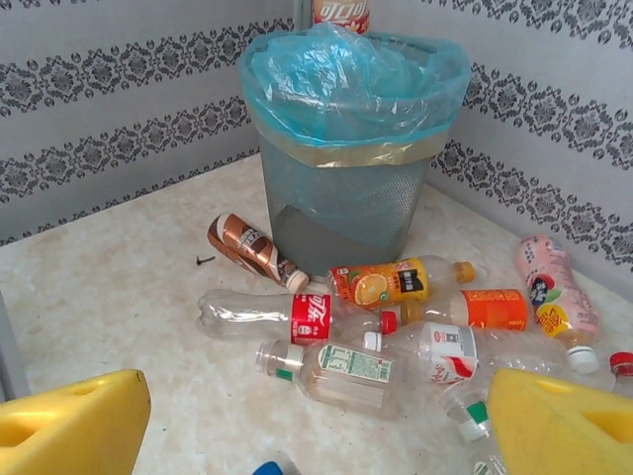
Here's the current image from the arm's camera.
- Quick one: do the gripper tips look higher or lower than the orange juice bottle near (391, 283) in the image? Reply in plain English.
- The gripper tips are lower in the image.
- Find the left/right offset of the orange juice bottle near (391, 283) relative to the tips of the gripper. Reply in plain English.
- It comes to 9.7 centimetres to the right.
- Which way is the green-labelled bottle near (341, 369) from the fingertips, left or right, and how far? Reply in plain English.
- I'd say 2.7 centimetres to the right.
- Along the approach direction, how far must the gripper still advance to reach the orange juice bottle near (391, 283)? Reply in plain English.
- Approximately 36.3 centimetres.
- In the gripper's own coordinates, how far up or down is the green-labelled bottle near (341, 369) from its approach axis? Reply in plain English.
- The gripper should go 22.5 centimetres down.
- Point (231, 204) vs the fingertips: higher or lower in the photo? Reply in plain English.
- In the photo, point (231, 204) appears higher than the fingertips.
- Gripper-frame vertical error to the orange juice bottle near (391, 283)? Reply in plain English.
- Move 19.6 centimetres down.
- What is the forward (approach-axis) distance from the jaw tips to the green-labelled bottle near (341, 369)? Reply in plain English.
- 23.9 centimetres from the fingertips.
